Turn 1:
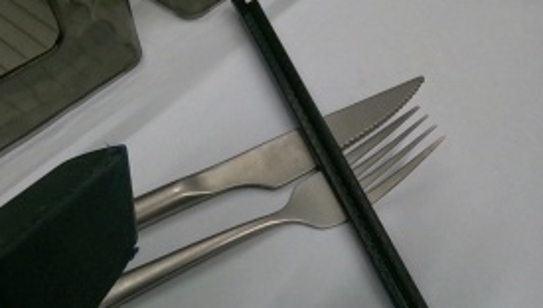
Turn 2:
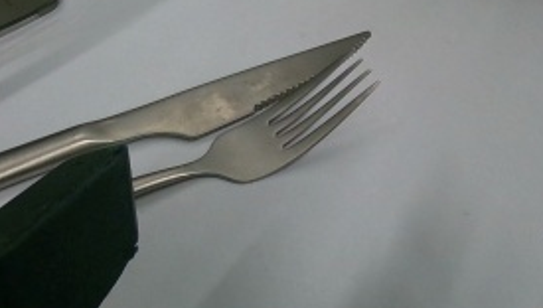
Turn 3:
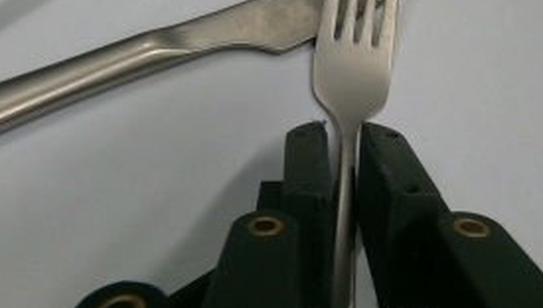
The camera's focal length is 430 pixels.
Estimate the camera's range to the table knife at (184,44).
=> 13.0 centimeters
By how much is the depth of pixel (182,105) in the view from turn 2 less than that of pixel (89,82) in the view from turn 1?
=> 2.8 centimeters
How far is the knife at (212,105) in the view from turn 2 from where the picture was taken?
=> 16.8 centimeters
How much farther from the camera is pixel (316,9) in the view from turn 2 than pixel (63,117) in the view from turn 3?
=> 8.7 centimeters
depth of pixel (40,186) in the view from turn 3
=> 11.3 centimeters
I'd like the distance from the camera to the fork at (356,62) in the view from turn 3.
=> 11.7 centimeters
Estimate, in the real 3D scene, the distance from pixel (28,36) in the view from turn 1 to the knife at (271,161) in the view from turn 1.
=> 14.2 centimeters
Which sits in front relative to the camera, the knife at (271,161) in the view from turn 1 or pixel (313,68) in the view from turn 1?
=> the knife at (271,161) in the view from turn 1
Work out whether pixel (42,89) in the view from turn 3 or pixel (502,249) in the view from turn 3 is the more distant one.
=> pixel (42,89) in the view from turn 3
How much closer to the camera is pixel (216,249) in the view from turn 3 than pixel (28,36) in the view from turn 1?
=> 11.2 centimeters
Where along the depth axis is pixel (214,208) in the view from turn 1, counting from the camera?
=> 17.2 centimeters
